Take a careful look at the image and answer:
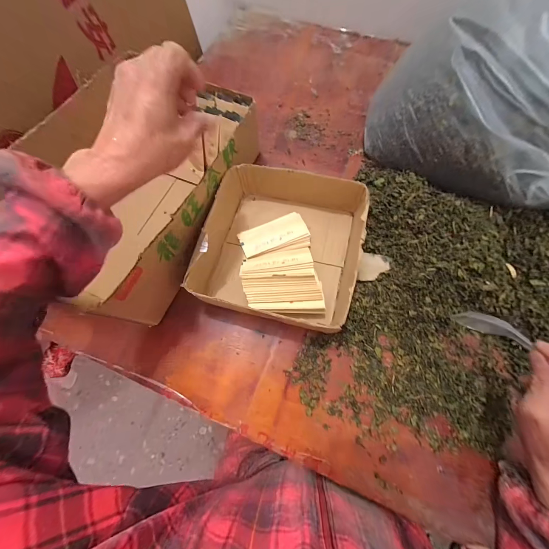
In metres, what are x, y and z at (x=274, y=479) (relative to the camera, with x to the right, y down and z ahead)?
(0.000, 0.274, 0.315)

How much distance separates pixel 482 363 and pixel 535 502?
0.492 ft

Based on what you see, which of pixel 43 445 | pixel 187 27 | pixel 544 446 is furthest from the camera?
pixel 187 27

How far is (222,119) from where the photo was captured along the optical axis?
0.36 meters

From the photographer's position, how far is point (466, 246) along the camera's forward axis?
324 mm

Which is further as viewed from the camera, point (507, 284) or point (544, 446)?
point (507, 284)

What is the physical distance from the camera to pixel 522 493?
0.26m

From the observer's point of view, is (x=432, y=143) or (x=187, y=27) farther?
(x=187, y=27)

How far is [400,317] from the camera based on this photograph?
0.36 m

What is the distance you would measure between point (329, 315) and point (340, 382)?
98 mm

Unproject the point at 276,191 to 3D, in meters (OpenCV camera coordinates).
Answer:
(0.003, -0.142, 0.401)

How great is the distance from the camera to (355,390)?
342 millimetres

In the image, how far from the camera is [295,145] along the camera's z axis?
1.591ft

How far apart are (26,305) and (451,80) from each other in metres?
0.55

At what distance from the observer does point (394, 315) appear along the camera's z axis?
1.183 ft

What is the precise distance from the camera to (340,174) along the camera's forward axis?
46.6cm

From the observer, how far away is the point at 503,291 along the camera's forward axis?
328 mm

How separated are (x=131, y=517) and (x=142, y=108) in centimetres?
35.6

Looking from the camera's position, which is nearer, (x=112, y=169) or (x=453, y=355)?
(x=112, y=169)

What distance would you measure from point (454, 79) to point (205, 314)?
48.3 centimetres

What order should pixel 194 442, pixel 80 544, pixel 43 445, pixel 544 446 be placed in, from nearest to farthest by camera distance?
pixel 80 544, pixel 43 445, pixel 544 446, pixel 194 442

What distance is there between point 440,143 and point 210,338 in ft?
1.50

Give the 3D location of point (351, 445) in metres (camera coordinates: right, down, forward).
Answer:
(0.104, 0.232, 0.321)
